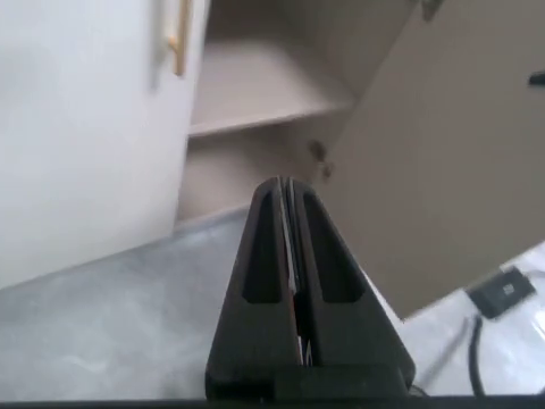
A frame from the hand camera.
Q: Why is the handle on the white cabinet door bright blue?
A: The handle isn't blue; it's a gold or brass colour.
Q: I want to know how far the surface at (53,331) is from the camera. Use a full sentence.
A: Looking through the camera, the surface at (53,331) is about 727 millimeters away.
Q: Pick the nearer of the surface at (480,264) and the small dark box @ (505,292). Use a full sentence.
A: Of the surface at (480,264) and the small dark box @ (505,292), the lower depth value goes to the surface at (480,264).
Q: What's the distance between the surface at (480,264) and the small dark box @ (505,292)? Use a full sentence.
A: The direct distance between the surface at (480,264) and the small dark box @ (505,292) works out to 493 millimeters.
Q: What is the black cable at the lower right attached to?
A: A small dark box
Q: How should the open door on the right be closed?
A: Push it gently around on its hinges, making sure the gripper and anything else is out of its way first.
